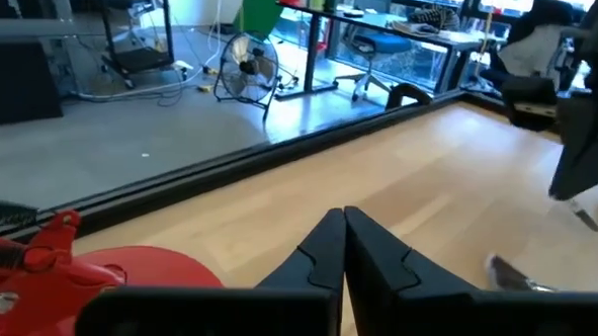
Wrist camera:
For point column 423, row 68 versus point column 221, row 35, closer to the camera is point column 423, row 68.
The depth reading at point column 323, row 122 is 280.6 cm.
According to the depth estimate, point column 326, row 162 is 41.7 cm from the camera.
